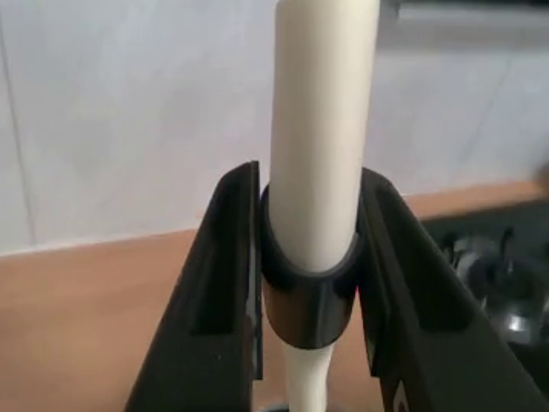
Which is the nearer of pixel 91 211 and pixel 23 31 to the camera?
pixel 23 31

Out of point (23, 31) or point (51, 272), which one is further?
point (51, 272)

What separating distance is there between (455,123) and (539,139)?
0.216 metres

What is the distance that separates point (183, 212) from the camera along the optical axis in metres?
0.779

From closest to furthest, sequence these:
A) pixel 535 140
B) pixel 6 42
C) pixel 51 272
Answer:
1. pixel 6 42
2. pixel 51 272
3. pixel 535 140

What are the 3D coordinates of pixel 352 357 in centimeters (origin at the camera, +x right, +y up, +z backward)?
(10.4, -19.9, -65.3)

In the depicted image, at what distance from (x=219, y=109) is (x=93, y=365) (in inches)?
14.45

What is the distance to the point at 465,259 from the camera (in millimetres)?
754

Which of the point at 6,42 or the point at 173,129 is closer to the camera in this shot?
the point at 6,42

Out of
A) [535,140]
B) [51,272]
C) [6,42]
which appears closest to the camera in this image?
[6,42]

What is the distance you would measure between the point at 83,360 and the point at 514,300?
56.5 centimetres

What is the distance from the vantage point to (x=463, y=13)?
1.973 feet

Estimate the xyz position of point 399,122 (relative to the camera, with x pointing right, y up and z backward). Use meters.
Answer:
(0.204, 0.137, -0.816)

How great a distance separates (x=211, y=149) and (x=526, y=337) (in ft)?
1.656

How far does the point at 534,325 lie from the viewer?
2.187 feet

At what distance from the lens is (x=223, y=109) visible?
0.700m

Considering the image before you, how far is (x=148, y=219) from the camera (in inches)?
29.74

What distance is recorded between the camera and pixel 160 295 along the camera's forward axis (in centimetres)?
67.4

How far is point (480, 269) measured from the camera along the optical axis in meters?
0.731

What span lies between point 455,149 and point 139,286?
23.53 inches

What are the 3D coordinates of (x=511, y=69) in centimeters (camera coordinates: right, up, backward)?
(39.5, 22.7, -82.8)

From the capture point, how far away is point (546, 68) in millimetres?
854

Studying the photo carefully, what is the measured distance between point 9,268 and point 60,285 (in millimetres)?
73
